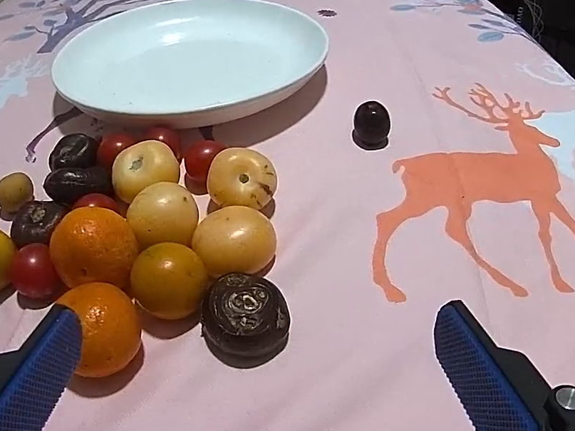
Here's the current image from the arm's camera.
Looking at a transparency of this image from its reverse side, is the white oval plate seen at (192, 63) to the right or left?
right

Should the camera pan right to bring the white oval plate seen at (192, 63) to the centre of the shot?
no

